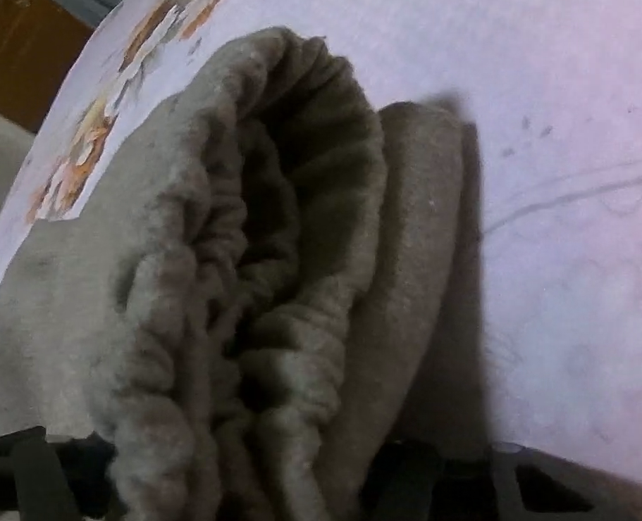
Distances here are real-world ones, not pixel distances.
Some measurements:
How far is point (522, 162) to point (499, 105)? Round it. approximately 1 inch
How far is point (360, 8) to point (131, 512)? Round it. approximately 9 inches
How far is point (479, 138) to point (106, 29)? Round it. approximately 45 inches
From the camera, how far is point (570, 45)? Round it. approximately 5 inches
